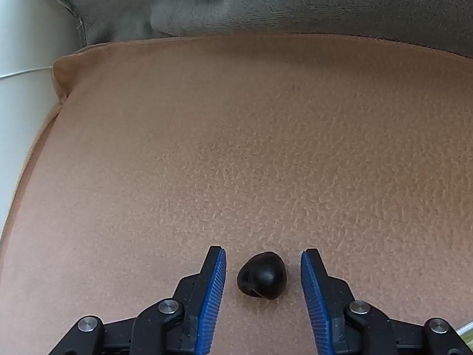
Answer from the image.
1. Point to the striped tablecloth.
I can't find the striped tablecloth in this picture.
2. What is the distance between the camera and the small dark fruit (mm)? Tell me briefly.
122 millimetres from the camera.
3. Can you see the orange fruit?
nope
